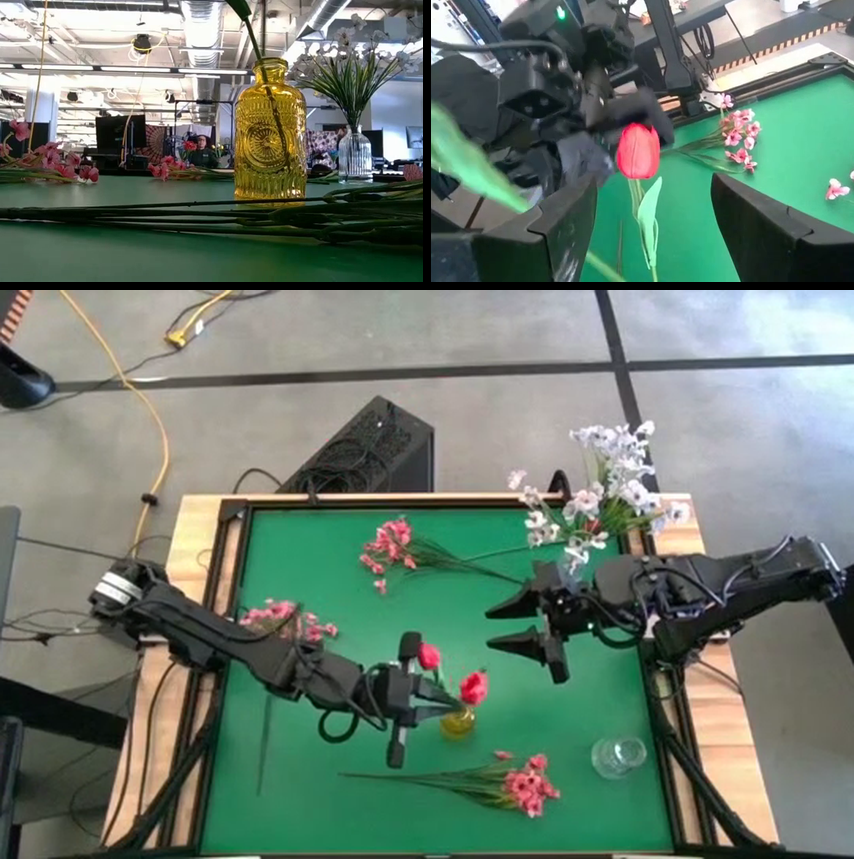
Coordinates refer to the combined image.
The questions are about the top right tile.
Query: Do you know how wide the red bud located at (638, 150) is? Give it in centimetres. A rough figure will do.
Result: About 3 cm
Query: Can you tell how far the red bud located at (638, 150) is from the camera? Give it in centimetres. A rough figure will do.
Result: About 20 cm
